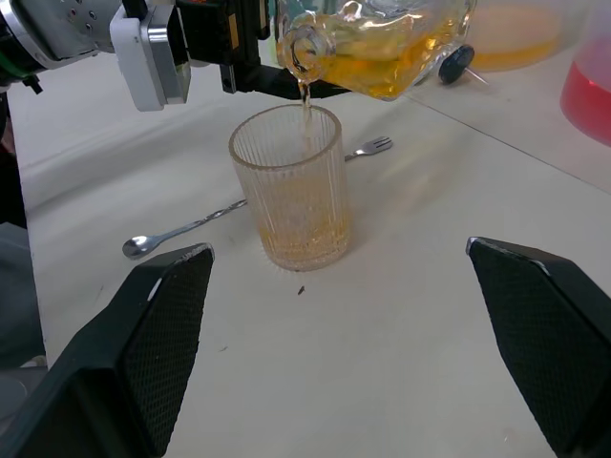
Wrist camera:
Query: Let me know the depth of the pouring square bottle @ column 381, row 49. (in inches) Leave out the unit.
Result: 8.0
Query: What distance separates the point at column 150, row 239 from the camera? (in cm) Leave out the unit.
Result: 30.8
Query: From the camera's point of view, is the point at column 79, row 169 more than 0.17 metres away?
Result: Yes.
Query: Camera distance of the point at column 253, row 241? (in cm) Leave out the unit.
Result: 29.3
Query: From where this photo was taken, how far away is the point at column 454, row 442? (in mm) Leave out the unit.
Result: 180
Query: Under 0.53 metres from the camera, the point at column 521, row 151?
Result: Yes.
